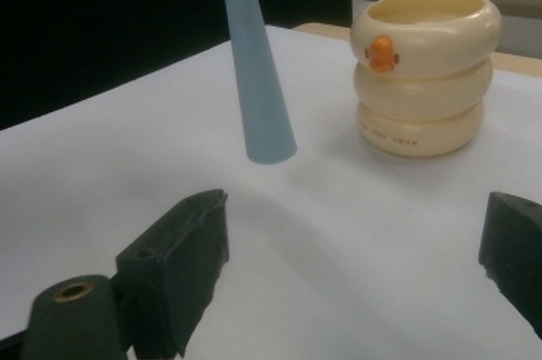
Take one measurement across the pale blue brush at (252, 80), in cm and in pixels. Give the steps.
Actual size ~ 2.1 cm
Endpoints: (237, 83), (276, 78)
Size in the image = sqrt((276 - 237)**2 + (83 - 78)**2) = 39 px
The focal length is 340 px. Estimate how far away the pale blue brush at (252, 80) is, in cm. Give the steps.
Depth = focal length * actual size / size in the image = 340 * 2.1 / 39 = 18.3 cm
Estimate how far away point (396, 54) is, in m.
0.210
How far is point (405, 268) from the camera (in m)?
0.194
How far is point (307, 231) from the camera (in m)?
0.225
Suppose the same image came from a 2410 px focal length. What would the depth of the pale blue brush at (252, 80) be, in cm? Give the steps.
Depth = focal length * actual size / size in the image = 2410 * 2.1 / 39 = 129.8 cm
